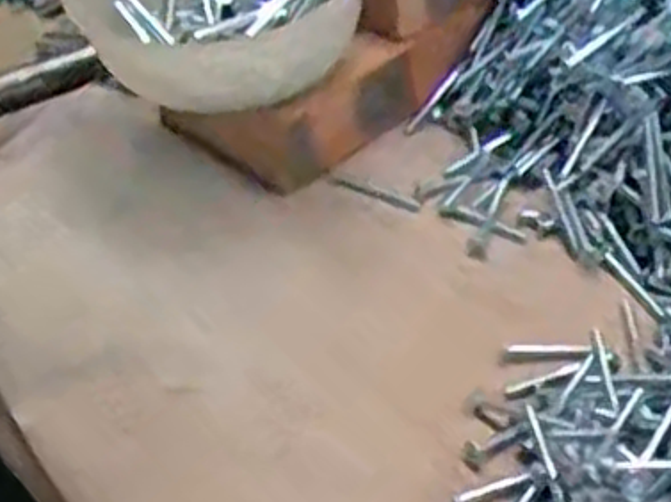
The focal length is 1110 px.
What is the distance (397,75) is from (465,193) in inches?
3.71

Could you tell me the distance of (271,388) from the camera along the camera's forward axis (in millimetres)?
524

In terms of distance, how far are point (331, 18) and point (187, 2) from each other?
9.0cm

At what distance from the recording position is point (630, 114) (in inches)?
21.69

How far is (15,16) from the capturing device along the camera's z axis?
84.6 cm

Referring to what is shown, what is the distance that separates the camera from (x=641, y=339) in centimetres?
50.4

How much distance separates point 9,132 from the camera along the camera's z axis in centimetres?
69.3

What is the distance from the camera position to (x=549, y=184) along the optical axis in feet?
1.948

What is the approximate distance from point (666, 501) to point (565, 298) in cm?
15.0

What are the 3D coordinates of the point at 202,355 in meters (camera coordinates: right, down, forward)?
(-0.063, 0.050, 0.542)

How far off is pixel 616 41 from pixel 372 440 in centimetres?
23.9

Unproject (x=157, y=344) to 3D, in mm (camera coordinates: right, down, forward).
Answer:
(-86, 46, 549)

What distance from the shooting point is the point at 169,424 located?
20.49 inches

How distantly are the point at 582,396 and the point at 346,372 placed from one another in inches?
4.59

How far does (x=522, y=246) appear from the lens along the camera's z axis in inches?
22.66

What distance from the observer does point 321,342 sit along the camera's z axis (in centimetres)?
53.9

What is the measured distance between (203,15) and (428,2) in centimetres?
12.7

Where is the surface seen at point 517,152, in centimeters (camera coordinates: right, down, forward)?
(10.3, -5.6, 62.7)
